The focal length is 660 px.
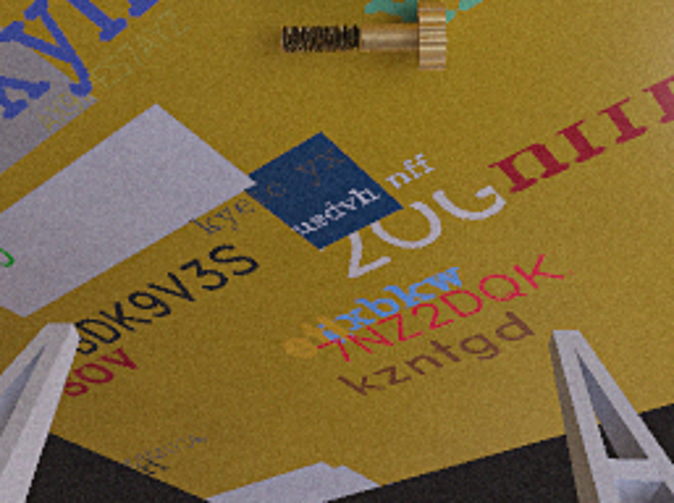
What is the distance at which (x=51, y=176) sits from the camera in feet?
0.79

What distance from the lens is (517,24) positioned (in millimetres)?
179

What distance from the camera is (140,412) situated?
384 mm

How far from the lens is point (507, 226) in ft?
0.82

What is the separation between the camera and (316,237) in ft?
0.85

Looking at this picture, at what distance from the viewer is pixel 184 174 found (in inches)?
9.28
